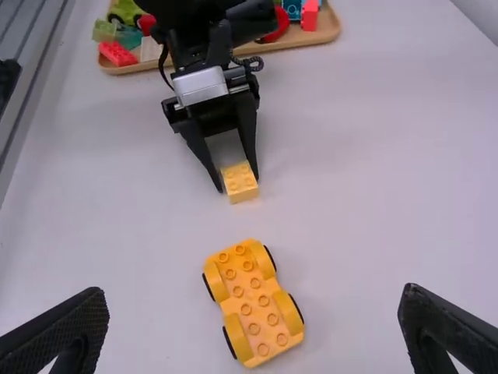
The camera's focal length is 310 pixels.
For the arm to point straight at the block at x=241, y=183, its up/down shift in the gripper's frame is 5.8 cm down.
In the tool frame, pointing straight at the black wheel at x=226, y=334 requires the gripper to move down.
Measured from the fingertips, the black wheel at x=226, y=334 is 16.1 cm away.
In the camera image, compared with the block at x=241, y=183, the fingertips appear lower.
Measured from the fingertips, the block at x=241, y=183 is 22.5 cm away.
